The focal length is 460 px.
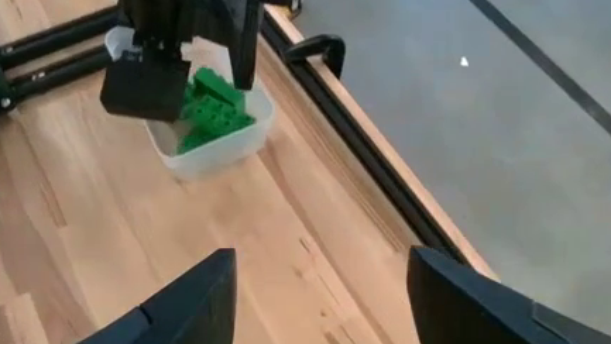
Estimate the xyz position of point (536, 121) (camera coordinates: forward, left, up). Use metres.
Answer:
(1.785, -0.877, 0.189)

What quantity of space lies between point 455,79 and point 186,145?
155.8cm

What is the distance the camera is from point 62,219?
460mm

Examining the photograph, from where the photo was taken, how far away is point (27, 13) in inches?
22.88

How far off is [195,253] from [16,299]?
0.569 feet

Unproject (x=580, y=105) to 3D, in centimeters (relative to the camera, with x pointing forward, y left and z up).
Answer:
(185.3, -108.0, 26.2)

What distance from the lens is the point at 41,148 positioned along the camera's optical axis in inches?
19.49

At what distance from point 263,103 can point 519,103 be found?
1587mm

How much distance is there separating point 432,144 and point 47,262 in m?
1.445

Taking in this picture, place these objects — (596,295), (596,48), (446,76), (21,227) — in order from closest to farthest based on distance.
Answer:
(21,227) < (596,295) < (446,76) < (596,48)

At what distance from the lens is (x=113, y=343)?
6.1 centimetres

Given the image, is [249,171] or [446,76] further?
[446,76]

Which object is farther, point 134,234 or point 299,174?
point 299,174

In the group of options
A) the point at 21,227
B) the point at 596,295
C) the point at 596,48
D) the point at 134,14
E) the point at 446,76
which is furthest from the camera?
the point at 596,48

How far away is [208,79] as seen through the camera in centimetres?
52.2

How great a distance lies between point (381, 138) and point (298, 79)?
0.421 ft

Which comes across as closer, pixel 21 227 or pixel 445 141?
pixel 21 227

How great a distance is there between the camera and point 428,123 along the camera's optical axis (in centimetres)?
172.4

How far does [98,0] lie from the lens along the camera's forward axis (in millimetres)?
604

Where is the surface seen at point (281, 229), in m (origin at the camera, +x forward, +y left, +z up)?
(0.482, 0.026, -0.061)

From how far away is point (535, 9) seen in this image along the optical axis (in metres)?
2.096

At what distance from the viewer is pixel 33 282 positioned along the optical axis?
42.7cm

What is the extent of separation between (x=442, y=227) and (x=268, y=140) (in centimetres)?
21.5
